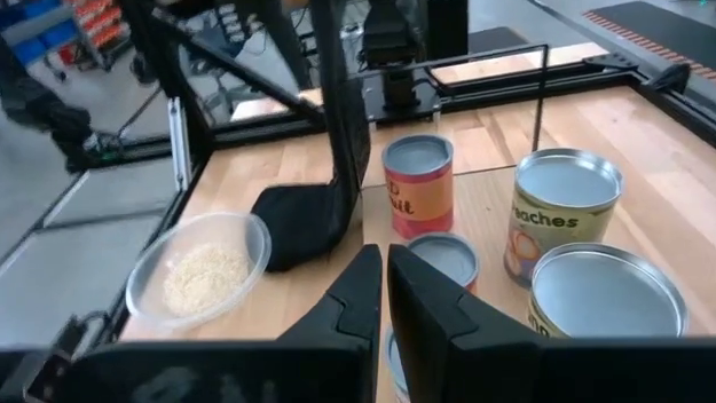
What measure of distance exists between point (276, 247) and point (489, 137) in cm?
35.6

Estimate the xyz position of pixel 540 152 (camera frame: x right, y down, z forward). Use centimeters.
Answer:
(13.9, -3.7, 28.2)

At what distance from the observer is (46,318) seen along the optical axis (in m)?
1.593

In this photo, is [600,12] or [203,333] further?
[600,12]

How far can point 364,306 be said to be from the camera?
0.220ft

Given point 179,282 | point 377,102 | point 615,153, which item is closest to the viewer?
point 179,282

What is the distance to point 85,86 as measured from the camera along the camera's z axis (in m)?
3.911

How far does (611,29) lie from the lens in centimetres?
290.0

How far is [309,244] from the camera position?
0.426m

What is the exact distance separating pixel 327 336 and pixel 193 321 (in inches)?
14.51

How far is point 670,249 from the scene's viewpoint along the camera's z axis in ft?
1.195

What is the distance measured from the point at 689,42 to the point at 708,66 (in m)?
0.402

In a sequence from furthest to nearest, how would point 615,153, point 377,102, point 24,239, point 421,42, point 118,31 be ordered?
1. point 118,31
2. point 24,239
3. point 377,102
4. point 421,42
5. point 615,153

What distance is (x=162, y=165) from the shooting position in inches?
27.74

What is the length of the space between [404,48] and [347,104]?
0.245 metres

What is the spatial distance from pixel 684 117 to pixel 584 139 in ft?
0.435

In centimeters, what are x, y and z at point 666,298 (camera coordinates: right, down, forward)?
(15.4, 4.8, 18.5)

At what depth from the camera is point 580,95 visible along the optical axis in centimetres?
60.8

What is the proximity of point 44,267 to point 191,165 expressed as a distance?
73.14 inches

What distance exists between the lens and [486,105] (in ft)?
2.068

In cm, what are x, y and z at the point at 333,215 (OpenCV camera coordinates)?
(-2.9, 1.7, 44.7)

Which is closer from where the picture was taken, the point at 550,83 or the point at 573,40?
the point at 550,83

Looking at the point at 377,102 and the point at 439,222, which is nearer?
the point at 439,222
